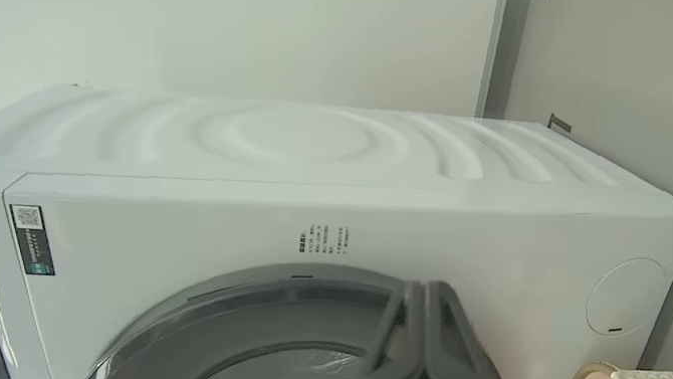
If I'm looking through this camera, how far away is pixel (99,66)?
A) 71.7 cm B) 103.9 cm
B) 103.9 cm
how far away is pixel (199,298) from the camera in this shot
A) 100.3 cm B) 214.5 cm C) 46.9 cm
C) 46.9 cm
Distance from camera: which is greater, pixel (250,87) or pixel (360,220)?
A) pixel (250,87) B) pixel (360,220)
A) pixel (250,87)
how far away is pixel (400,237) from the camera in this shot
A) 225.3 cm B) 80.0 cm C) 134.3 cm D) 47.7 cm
D) 47.7 cm
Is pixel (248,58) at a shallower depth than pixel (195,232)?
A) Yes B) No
B) No
